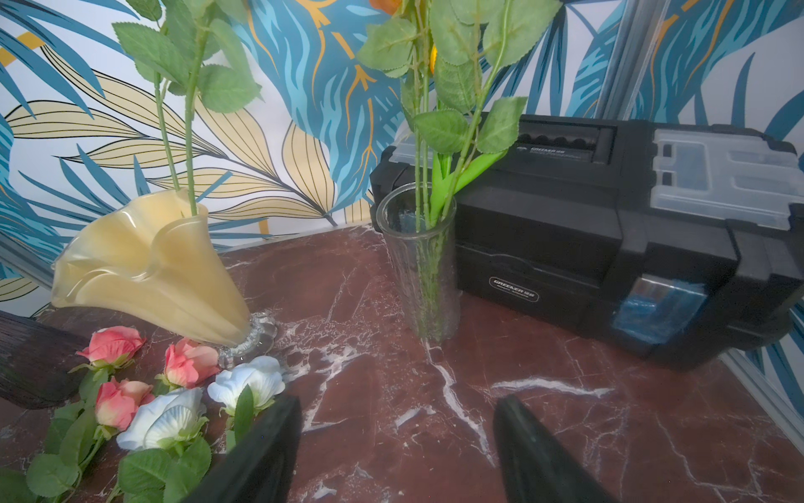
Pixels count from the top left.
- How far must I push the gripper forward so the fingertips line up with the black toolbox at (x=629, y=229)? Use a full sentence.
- Looking down the gripper's axis, the fingertips are behind the black toolbox at (x=629, y=229) by 16.4 cm.
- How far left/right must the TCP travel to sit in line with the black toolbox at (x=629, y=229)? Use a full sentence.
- The left-right offset of the black toolbox at (x=629, y=229) with respect to the end effector is 20.1 cm to the right.
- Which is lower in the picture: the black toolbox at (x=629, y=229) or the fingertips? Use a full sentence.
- In the picture, the fingertips appear lower than the black toolbox at (x=629, y=229).
